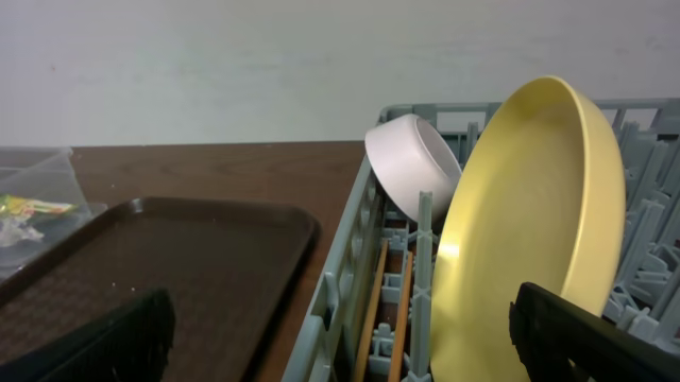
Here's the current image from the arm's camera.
Q: How far away does the spot at <105, 179> sit from the point where this was shot in inches?
A: 23.1
Q: I want to know how far the plate near <531, 212> is from the camera. Answer in inches.
A: 8.2
Q: Pick the nearer of the spot at <617, 349> and the spot at <657, 197>.
A: spot at <617, 349>
Q: Checking: how far is the spot at <622, 73> from my camera right now in inches?
A: 19.6
Q: Would you say the spot at <371, 230> sits under 23 inches away from the camera? Reply YES or NO.
A: YES
Q: what is distance of the spot at <529, 119> to the camera
Answer in inches.
A: 8.5
Q: Between the plate near <531, 212> and the spot at <529, 119>, how far is it in inches?
A: 2.3
Q: Give me the range from the camera to the spot at <519, 17>. Answer in inches.
A: 19.0
